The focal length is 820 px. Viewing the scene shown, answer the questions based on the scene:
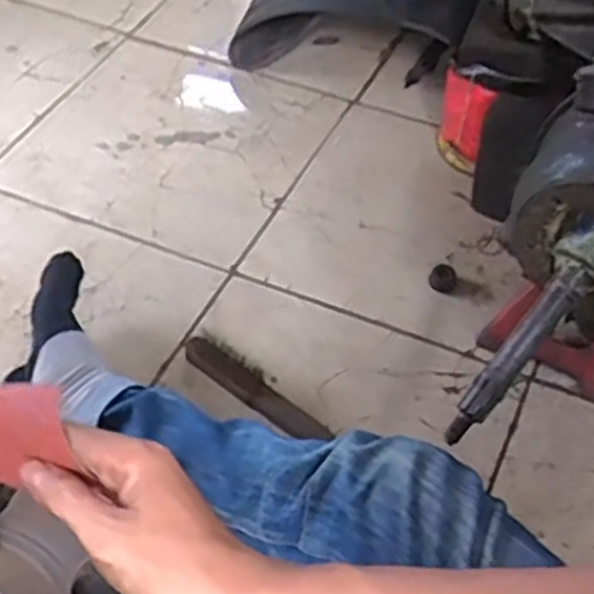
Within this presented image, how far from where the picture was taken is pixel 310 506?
0.66 m

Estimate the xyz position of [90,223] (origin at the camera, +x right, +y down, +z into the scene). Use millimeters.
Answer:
(-277, -95, 1145)

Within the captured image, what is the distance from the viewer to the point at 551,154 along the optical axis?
68.4cm

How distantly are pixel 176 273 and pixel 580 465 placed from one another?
0.56m

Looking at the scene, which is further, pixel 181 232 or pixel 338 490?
pixel 181 232

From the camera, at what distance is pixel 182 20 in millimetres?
1458

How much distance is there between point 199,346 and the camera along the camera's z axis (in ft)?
3.21

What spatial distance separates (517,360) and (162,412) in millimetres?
346

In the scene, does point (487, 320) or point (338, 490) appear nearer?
point (338, 490)

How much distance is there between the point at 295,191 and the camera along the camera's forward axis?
1.19 m

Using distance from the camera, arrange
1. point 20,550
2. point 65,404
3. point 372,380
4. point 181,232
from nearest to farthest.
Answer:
point 20,550
point 65,404
point 372,380
point 181,232

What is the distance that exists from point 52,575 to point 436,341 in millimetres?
636

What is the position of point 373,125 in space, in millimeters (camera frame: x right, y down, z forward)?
(118, -254, 1297)

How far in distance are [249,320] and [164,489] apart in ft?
2.15

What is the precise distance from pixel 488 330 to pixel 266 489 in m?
0.43

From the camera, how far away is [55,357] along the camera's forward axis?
0.87 meters

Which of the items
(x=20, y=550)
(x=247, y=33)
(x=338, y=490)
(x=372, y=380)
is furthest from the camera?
(x=247, y=33)

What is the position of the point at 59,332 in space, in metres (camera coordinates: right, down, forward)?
(-0.256, 0.041, 0.897)

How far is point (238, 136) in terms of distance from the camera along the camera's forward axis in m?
1.27

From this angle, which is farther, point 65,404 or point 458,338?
point 458,338

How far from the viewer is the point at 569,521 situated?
840 millimetres

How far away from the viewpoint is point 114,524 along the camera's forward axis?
14.66 inches

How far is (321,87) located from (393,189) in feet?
0.78
